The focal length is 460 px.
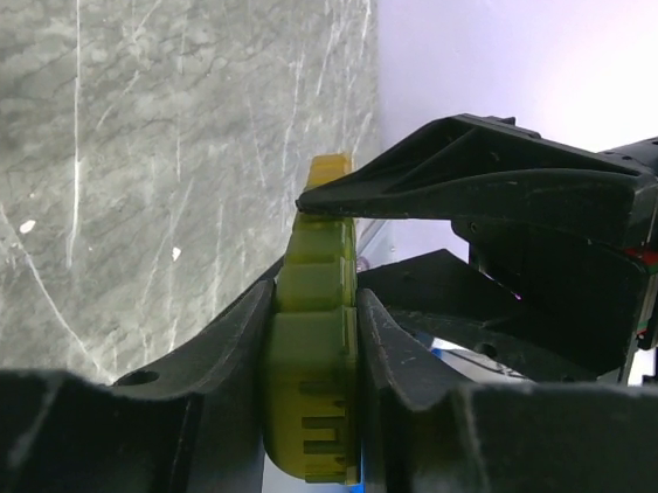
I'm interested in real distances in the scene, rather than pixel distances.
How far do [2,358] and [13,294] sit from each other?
31mm

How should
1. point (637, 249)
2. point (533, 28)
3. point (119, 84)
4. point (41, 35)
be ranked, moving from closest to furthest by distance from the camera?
1. point (637, 249)
2. point (41, 35)
3. point (119, 84)
4. point (533, 28)

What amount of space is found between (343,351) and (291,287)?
0.031 m

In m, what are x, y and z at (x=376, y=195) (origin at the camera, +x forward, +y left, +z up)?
(0.172, -0.018, 0.019)

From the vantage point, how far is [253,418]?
0.317ft

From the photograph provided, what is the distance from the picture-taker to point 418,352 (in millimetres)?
91

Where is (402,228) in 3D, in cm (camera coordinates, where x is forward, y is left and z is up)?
(79.0, -12.8, 3.1)

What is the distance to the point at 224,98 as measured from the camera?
34.3 cm

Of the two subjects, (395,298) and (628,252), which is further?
(395,298)

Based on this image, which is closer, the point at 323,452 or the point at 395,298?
the point at 323,452

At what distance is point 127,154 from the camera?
0.271 meters

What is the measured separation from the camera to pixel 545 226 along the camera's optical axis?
0.146 metres

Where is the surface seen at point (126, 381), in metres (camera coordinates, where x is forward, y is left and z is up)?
(0.073, 0.032, -0.021)

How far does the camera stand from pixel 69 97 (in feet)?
0.765

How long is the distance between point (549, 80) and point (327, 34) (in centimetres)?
30.9

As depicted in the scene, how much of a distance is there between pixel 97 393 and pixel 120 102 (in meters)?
0.260

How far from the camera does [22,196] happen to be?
0.220 metres

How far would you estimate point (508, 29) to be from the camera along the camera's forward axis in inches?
22.68

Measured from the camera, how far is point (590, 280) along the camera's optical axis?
0.157 meters

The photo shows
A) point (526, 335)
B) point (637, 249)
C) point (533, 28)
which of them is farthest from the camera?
point (533, 28)

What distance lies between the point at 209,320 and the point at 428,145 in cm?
24.3

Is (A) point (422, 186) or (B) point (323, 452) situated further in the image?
(A) point (422, 186)

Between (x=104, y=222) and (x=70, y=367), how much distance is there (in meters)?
0.084
